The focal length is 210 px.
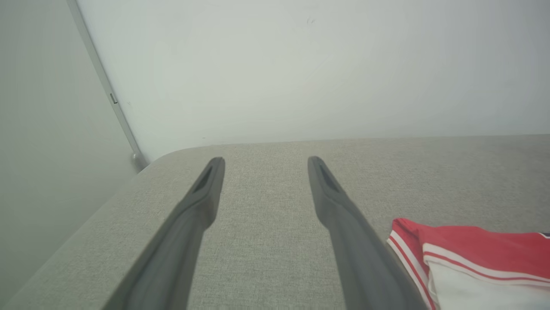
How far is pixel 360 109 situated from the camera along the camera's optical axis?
24.96 inches

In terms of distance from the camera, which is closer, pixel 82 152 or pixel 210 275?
pixel 210 275

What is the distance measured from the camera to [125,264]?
0.244 metres

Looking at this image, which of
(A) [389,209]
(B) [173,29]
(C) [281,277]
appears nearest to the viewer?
(C) [281,277]

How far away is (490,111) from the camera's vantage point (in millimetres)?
589

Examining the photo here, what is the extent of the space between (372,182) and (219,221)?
0.231 metres

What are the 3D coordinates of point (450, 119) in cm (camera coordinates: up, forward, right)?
(8.6, 61.4, 52.4)

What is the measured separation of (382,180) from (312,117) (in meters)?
0.379

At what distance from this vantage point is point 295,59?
592 mm

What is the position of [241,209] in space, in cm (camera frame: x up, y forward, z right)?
(-8.7, 30.0, -4.8)

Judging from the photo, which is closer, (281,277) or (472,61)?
(281,277)

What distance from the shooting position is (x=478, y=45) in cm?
51.7

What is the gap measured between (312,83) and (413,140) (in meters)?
0.308

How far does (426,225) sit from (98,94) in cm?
88.7

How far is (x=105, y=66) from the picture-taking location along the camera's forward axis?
67.1 centimetres

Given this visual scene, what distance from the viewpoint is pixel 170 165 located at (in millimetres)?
456

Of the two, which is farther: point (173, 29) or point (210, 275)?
point (173, 29)

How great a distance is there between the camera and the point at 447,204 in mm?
263

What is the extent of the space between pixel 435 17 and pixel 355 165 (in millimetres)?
461

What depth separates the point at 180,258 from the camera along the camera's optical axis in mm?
62

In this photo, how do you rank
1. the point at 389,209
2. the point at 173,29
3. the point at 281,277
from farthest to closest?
the point at 173,29, the point at 389,209, the point at 281,277

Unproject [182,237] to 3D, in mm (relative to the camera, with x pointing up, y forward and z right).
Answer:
(-28, 66, -29)

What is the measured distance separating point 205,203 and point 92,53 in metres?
0.831
